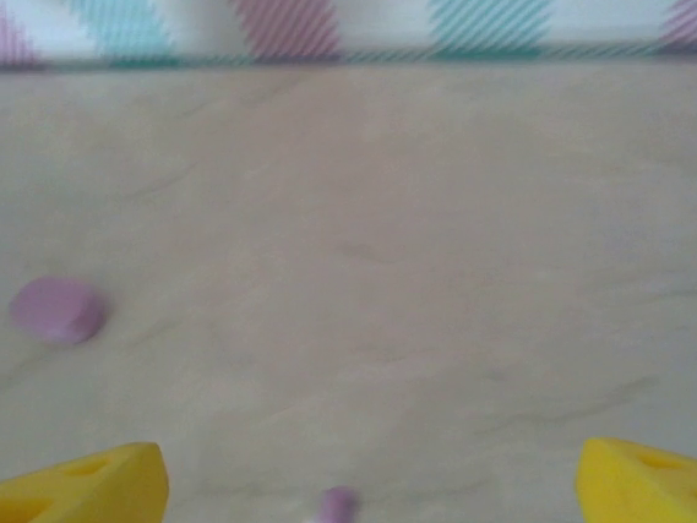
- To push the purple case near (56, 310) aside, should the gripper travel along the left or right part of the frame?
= left
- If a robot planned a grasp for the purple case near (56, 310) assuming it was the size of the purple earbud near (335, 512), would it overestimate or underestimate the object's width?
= underestimate
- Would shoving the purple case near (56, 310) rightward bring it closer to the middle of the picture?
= yes
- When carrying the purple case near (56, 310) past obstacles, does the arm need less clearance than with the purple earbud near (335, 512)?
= no
